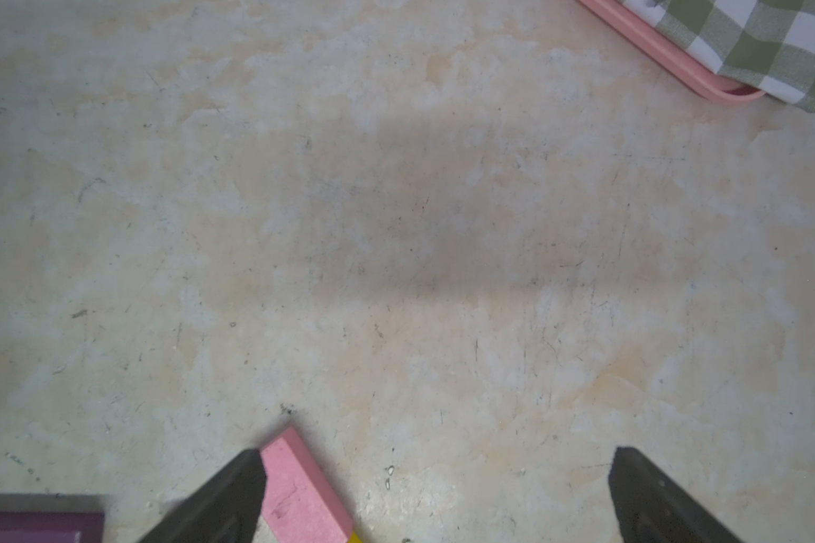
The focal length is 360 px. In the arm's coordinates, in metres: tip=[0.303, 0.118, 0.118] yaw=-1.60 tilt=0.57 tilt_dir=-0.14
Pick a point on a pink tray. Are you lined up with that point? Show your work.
Pink tray: pixel (717, 88)
Spot straight below the gripper: (431, 365)
Offset right in the image: about 0.171 m
Offset up in the image: about 0.152 m
Image right, in the arm's axes = (cos(yaw), sin(yaw)) = (cos(-1.60), sin(-1.60)) = (-0.029, -1.000)
Image up, in the arm's axes = (-sin(yaw), cos(yaw)) = (1.000, -0.029)
Move = offset right * image right + offset up * image up = 0.171 * (-0.029, -1.000) + 0.152 * (1.000, -0.029) = (0.147, -0.175) m
Goal = tip + move = (0.303, 0.118) + (0.147, -0.175) = (0.450, -0.057) m
Length of the move = sqrt(0.147^2 + (-0.175)^2) = 0.229 m
Lined up (within 0.02 m)? 0.229 >= 0.02, so no
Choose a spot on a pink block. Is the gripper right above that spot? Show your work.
Pink block: pixel (305, 514)
Spot straight below the gripper: (431, 365)
Offset right in the image: about -0.062 m
Offset up in the image: about -0.063 m
Image right, in the arm's axes = (cos(yaw), sin(yaw)) = (cos(-1.60), sin(-1.60)) = (-0.029, -1.000)
Image up, in the arm's axes = (-sin(yaw), cos(yaw)) = (1.000, -0.029)
Move = offset right * image right + offset up * image up = -0.062 * (-0.029, -1.000) + (-0.063) * (1.000, -0.029) = (-0.061, 0.064) m
Goal = tip + move = (0.303, 0.118) + (-0.061, 0.064) = (0.242, 0.182) m
Length of the move = sqrt((-0.061)^2 + 0.064^2) = 0.088 m
Lined up (within 0.02 m)? 0.088 >= 0.02, so no
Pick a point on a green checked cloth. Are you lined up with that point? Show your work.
Green checked cloth: pixel (767, 13)
Spot straight below the gripper: (431, 365)
Offset right in the image: about 0.204 m
Offset up in the image: about 0.198 m
Image right, in the arm's axes = (cos(yaw), sin(yaw)) = (cos(-1.60), sin(-1.60)) = (-0.029, -1.000)
Image up, in the arm's axes = (-sin(yaw), cos(yaw)) = (1.000, -0.029)
Move = offset right * image right + offset up * image up = 0.204 * (-0.029, -1.000) + 0.198 * (1.000, -0.029) = (0.192, -0.210) m
Goal = tip + move = (0.303, 0.118) + (0.192, -0.210) = (0.495, -0.092) m
Length of the move = sqrt(0.192^2 + (-0.210)^2) = 0.285 m
Lined up (within 0.02 m)? 0.285 >= 0.02, so no
